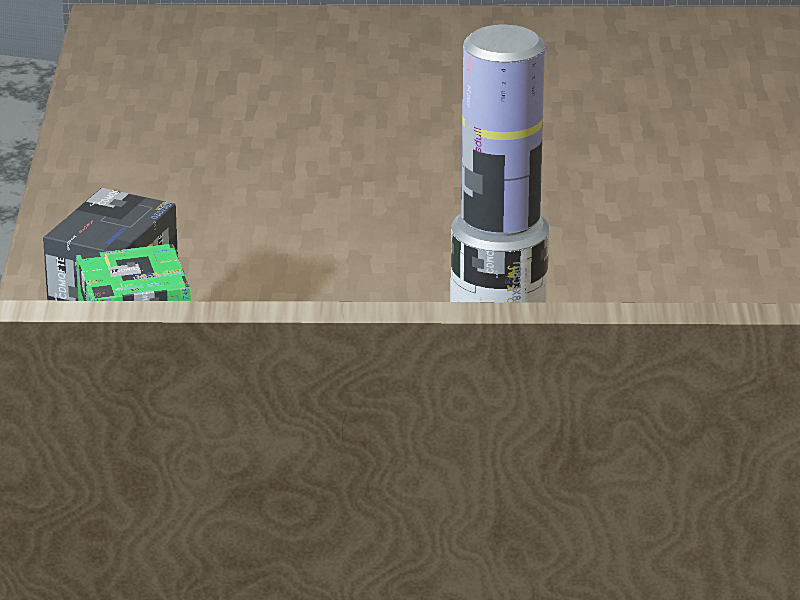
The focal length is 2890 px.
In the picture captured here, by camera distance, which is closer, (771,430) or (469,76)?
(771,430)

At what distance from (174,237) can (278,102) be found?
1.901 feet

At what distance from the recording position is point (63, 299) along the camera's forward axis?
2.239 metres

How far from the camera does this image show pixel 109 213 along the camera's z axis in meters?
2.252

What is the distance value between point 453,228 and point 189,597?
0.573 meters

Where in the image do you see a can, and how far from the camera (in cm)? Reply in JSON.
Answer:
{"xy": [502, 129], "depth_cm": 188.9}

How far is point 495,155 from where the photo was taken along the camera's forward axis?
189.9 centimetres

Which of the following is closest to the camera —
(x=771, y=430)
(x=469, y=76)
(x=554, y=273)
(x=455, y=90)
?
(x=771, y=430)

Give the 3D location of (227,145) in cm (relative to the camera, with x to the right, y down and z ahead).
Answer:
(-16.4, -14.7, 275.4)

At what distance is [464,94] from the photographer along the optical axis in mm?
1899

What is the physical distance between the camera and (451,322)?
135.1cm

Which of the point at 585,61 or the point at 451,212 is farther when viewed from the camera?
the point at 585,61

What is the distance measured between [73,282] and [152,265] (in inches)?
5.01

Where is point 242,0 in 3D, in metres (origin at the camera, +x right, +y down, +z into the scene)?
(-0.165, -0.314, 3.039)

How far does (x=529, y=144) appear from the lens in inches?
74.87

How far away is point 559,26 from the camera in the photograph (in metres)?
2.993

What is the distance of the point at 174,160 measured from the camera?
2.726 m

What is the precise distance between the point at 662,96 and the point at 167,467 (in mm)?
1529
